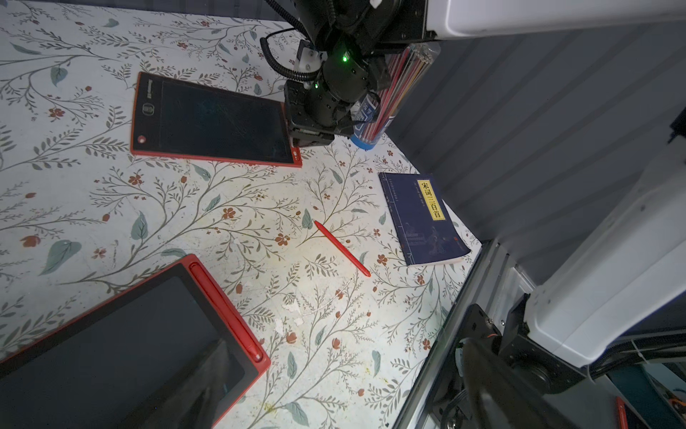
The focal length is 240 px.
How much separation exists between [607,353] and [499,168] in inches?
14.22

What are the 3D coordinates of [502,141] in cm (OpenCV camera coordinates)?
(32.2, -13.5, 48.4)

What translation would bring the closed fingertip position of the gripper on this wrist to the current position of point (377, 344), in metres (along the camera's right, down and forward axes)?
(0.045, 0.112, 0.224)

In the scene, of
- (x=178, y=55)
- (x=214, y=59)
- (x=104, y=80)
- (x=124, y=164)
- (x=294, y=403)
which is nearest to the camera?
(x=294, y=403)

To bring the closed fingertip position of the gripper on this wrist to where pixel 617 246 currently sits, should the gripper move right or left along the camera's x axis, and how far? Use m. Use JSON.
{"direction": "right", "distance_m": 0.210}

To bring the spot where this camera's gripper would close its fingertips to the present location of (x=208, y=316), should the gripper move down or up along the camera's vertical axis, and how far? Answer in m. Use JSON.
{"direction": "down", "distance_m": 0.049}

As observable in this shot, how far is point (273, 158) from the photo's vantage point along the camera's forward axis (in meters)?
0.387

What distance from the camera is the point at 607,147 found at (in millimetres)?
394

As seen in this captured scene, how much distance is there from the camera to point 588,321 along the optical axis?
8.32 inches

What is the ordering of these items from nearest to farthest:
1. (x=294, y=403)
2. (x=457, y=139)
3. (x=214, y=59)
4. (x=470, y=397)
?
(x=470, y=397), (x=294, y=403), (x=214, y=59), (x=457, y=139)

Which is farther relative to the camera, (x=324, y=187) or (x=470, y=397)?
(x=324, y=187)

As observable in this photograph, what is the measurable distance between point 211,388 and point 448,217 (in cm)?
48.0

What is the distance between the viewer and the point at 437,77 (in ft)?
1.702

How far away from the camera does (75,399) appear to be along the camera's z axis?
18.5 centimetres

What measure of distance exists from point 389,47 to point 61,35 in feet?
1.444

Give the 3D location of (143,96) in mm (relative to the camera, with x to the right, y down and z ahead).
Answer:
(-277, -152, 334)

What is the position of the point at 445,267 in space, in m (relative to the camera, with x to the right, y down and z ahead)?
(0.190, 0.094, 0.447)

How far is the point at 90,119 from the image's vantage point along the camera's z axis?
0.951ft

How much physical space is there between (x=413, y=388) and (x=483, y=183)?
1.375ft

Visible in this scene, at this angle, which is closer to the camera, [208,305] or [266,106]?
[208,305]

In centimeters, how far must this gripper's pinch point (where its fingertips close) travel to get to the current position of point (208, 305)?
21.4

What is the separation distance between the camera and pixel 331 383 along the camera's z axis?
0.899ft

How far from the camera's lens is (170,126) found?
0.331 meters

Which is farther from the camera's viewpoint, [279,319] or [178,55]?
[178,55]

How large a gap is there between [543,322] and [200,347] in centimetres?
33.6

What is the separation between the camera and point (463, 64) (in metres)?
0.479

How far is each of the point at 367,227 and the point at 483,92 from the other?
347 mm
